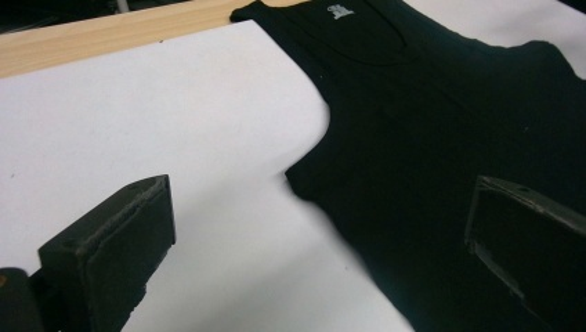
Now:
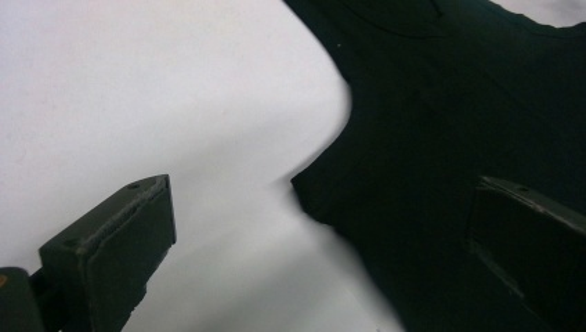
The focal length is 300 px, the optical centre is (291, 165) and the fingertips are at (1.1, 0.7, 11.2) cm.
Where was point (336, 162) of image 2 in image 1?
[316, 160]
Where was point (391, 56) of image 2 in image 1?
[362, 81]
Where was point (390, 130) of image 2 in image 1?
[358, 137]
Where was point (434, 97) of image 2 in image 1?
[396, 111]
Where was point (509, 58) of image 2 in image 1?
[461, 76]
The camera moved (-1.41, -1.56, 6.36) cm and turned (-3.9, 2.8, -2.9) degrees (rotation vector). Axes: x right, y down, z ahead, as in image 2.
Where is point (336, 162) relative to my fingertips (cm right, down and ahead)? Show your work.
In image 1: (316, 160)
Lens distortion: small
Corrected for the turn = (316, 160) rotated by (3.9, -2.8, 2.9) degrees = (302, 140)
Disparity in x = 302 - 336 = -34 px
Pixels from centre = 302 - 291 = 11 px
Depth = (focal length · move right - pixels from centre · move ahead) / disparity = (300 · (-1.41) - 11 · 6.36) / (-34) = (-423 - 69.96) / (-34) = -492.96 / (-34) = 14.5 cm
Right of the camera = (x - centre x) · depth / focal length = (336 - 291) · 14.5 / 300 = 2.2 cm
Down from the camera = (y - centre y) · depth / focal length = (162 - 165) · 14.5 / 300 = -0.1 cm
From the fingertips = (right, down, depth) - fingertips = (2.2, -0.1, 14.5) - (1.1, 0.7, 11.2) = (1.1, -0.8, 3.3) cm
Between the fingers? no
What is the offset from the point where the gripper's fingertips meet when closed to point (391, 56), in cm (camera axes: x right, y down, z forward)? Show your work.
In image 1: (362, 81)
Lens distortion: small
Corrected for the turn = (362, 81) rotated by (3.9, -2.8, 2.9) degrees = (353, 63)
Disparity in x = 353 - 391 = -38 px
Pixels from centre = 353 - 291 = 62 px
Depth = (focal length · move right - pixels from centre · move ahead) / disparity = (300 · (-1.41) - 62 · 6.36) / (-38) = (-423 - 394.32) / (-38) = -817.32 / (-38) = 21.5 cm
Right of the camera = (x - centre x) · depth / focal length = (391 - 291) · 21.5 / 300 = 7.2 cm
Down from the camera = (y - centre y) · depth / focal length = (56 - 165) · 21.5 / 300 = -7.8 cm
From the fingertips = (right, down, depth) - fingertips = (7.2, -7.8, 21.5) - (1.1, 0.7, 11.2) = (6.1, -8.5, 10.3) cm
Between the fingers? no
